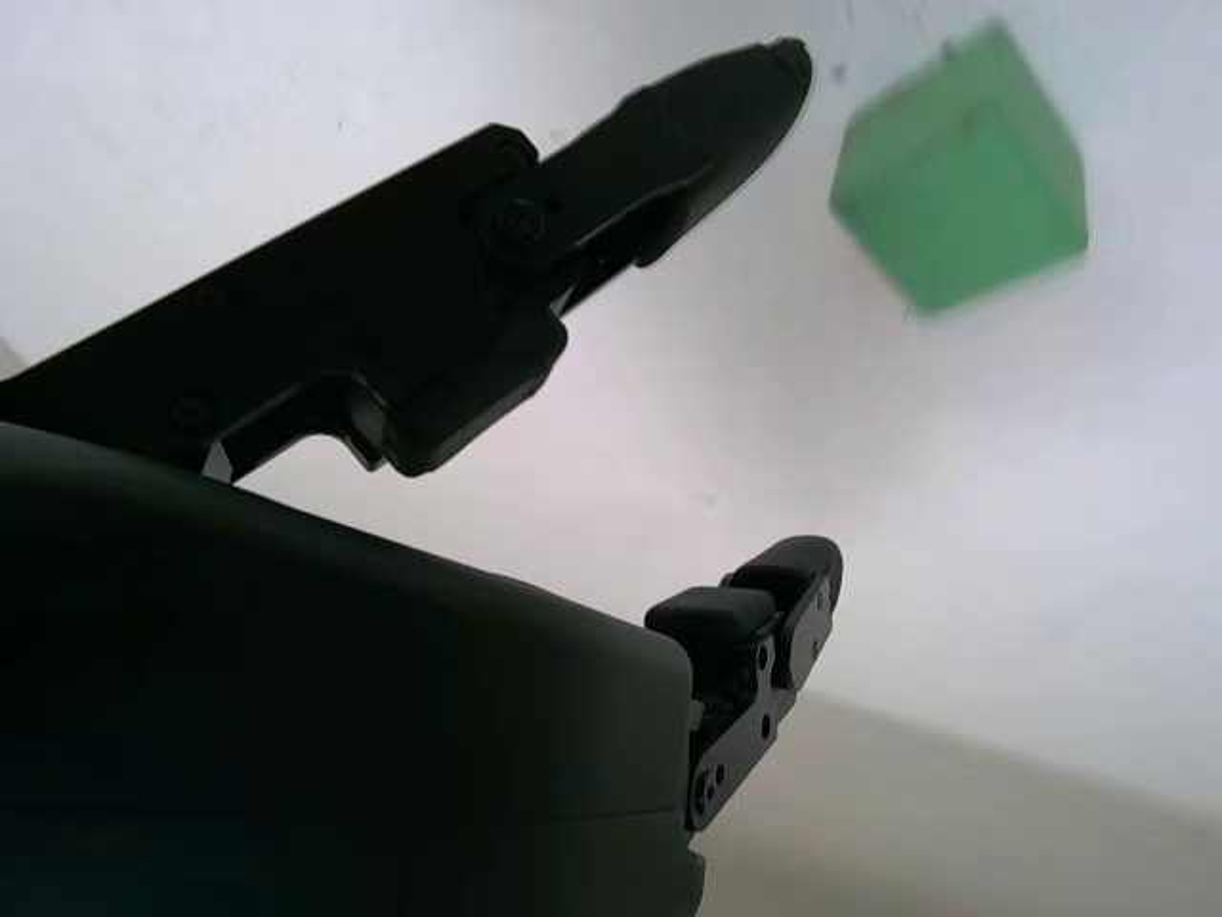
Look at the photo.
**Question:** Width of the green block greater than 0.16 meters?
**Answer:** No

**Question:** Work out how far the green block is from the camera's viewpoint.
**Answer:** About 0.188 meters

